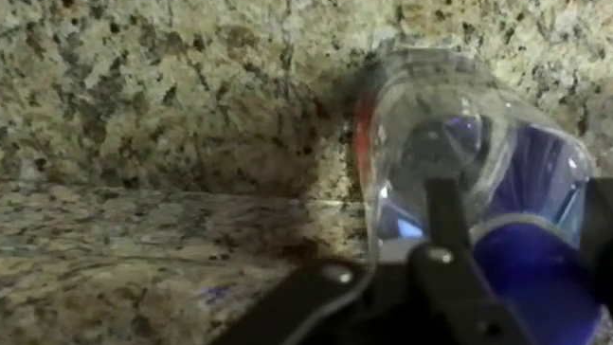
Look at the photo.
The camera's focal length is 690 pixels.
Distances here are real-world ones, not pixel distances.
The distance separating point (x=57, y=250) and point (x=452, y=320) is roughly 0.206 m.
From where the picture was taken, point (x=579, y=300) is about 0.145 m away.
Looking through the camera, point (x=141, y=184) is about 0.333 m away.
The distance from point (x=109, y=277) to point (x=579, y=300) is 0.147 m.
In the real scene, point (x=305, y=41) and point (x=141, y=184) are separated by 0.101 m, point to point.
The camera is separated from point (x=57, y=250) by 0.272 m.
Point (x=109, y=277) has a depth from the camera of 0.230 m.
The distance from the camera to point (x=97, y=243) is 0.278 m.
